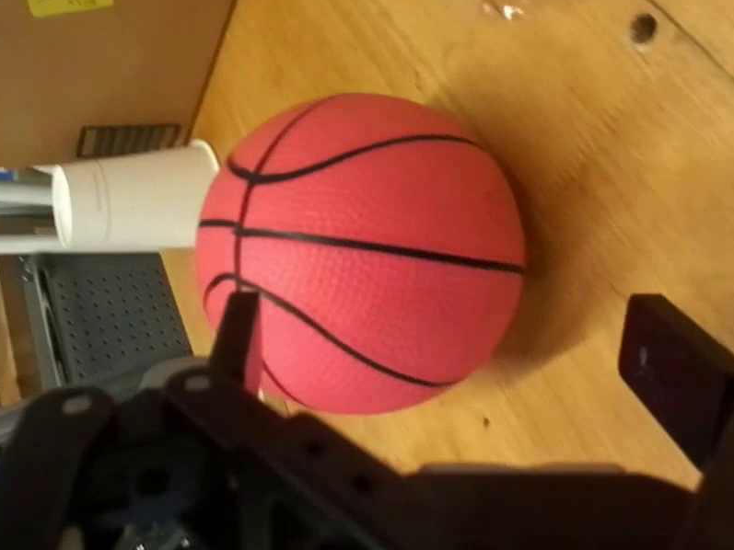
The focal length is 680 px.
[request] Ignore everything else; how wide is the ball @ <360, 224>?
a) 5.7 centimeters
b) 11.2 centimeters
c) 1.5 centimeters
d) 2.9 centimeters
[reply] b) 11.2 centimeters
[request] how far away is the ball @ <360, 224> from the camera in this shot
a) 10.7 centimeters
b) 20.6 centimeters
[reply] b) 20.6 centimeters
